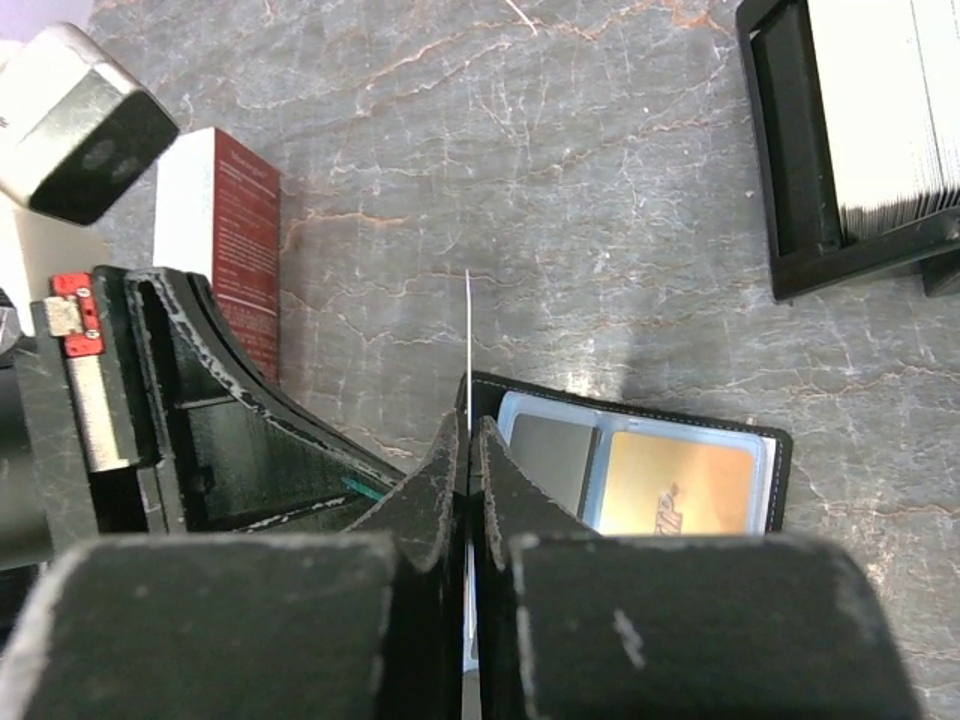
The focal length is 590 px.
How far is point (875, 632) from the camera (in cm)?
3.1
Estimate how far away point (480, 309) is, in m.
0.293
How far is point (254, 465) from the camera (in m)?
0.172
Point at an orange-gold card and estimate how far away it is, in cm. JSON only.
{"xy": [668, 486], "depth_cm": 23.7}
